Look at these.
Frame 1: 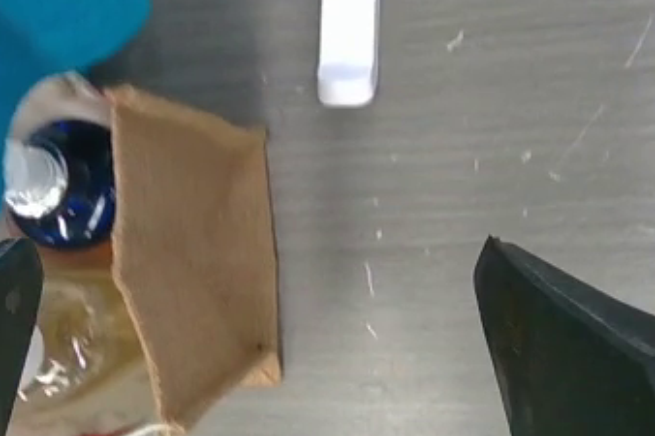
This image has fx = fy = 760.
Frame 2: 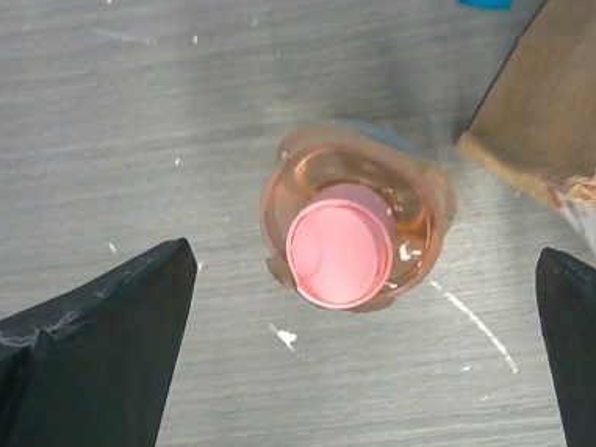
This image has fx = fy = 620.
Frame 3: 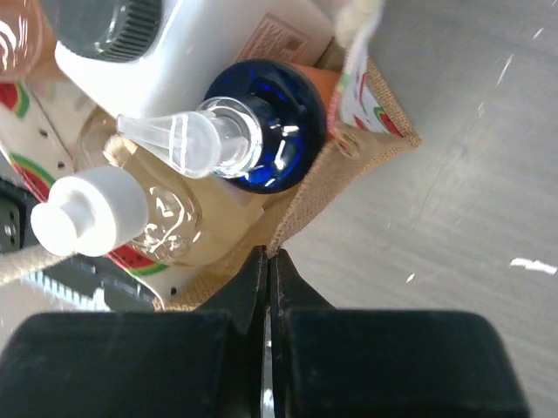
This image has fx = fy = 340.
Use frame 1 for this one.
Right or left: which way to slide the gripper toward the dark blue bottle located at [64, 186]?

To line up with the dark blue bottle located at [64, 186], the gripper must shift left.

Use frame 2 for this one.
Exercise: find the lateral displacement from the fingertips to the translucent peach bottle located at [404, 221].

The horizontal offset in the image from the tool tip to the translucent peach bottle located at [404, 221] is 1.2 cm right.

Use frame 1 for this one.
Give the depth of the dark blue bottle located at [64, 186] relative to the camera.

The z-distance from the camera to the dark blue bottle located at [64, 186] is 28.5 cm.

